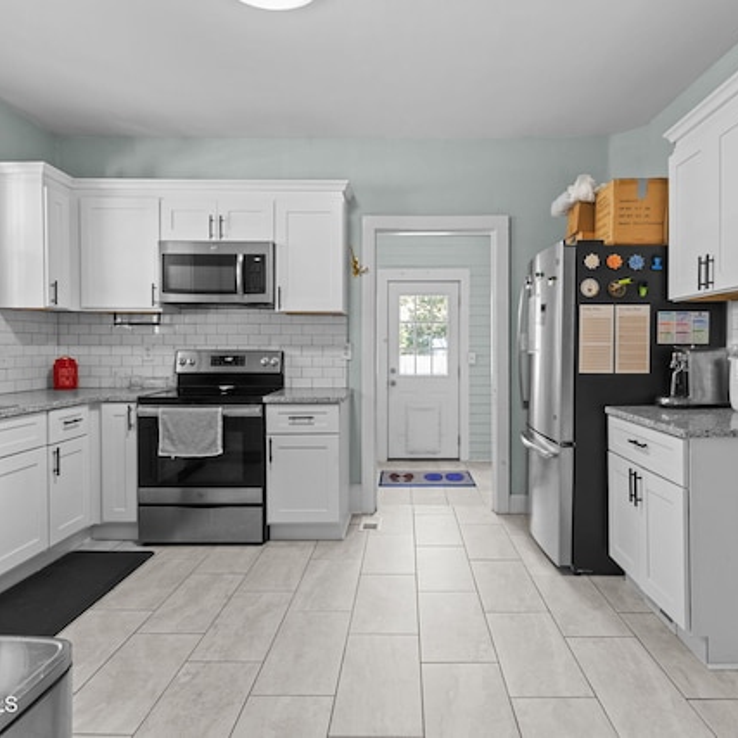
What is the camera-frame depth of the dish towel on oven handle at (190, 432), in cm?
369.5
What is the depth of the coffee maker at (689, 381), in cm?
305.5
